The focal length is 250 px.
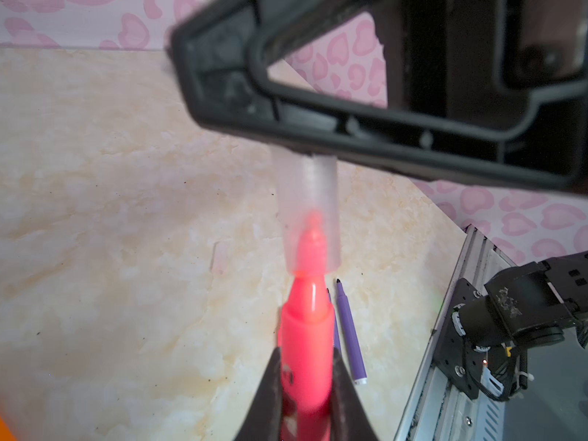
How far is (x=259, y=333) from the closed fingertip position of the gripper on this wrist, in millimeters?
205

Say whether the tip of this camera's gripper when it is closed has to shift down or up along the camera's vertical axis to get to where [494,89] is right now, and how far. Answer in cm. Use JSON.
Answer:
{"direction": "up", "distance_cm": 7.6}

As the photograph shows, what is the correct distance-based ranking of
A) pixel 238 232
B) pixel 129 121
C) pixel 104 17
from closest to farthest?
pixel 238 232
pixel 129 121
pixel 104 17

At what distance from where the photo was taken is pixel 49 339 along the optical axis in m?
0.219

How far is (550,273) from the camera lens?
285 millimetres

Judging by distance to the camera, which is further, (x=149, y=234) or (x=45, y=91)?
(x=45, y=91)

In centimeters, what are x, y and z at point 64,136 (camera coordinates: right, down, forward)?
(-29.4, -10.1, 33.0)

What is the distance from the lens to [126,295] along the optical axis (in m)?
0.257

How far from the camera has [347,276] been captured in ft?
1.233

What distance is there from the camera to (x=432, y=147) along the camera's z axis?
50 mm

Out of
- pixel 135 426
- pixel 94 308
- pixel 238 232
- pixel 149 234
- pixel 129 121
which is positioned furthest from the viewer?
pixel 129 121

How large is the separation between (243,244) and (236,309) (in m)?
0.083

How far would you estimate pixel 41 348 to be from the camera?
8.42 inches

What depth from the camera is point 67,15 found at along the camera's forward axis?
1.385 ft

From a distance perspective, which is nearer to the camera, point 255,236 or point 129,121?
point 255,236

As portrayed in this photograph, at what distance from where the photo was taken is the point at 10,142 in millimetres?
300

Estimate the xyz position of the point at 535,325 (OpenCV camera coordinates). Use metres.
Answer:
(0.284, 0.115, 0.278)

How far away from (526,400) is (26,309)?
636 millimetres

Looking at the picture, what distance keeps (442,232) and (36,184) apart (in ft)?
2.209

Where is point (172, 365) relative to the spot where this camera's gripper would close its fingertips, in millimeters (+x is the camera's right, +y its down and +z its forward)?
(-118, 77, 145)

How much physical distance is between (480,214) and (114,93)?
79.2 centimetres

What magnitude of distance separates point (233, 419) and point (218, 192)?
0.853 ft

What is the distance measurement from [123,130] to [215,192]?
157 mm

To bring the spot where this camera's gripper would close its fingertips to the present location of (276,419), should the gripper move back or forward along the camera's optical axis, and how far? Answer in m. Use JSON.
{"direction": "back", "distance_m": 0.037}

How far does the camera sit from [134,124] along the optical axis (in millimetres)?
385

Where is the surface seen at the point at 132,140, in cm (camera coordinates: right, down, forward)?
(-23.1, -10.7, 36.6)
